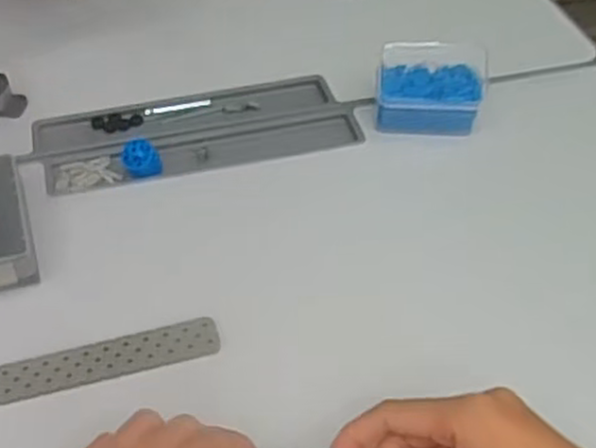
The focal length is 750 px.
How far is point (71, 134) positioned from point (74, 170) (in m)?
0.04

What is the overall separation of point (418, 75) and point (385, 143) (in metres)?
0.06

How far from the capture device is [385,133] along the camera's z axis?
595 millimetres

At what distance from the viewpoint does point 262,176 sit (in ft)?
1.90

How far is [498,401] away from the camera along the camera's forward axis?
1.212ft

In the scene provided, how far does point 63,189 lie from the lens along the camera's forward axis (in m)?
0.54

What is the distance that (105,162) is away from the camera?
563mm

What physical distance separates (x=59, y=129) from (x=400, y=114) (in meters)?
0.26

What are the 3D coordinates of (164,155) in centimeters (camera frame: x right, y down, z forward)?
(-10.3, -5.3, 57.2)

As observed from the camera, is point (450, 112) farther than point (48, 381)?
Yes

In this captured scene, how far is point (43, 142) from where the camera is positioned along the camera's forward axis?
1.882 ft

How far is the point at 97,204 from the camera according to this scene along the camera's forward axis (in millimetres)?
536

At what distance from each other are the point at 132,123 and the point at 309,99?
144mm

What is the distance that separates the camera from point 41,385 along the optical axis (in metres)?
0.42

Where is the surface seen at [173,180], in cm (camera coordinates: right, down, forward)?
(-9.5, -3.3, 56.4)

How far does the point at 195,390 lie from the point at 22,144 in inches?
10.09

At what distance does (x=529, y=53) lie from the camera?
69.4 cm

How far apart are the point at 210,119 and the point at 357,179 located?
0.416 ft

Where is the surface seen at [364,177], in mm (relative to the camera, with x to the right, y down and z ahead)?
(46, -34, 588)

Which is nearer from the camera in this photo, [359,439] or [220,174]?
[359,439]
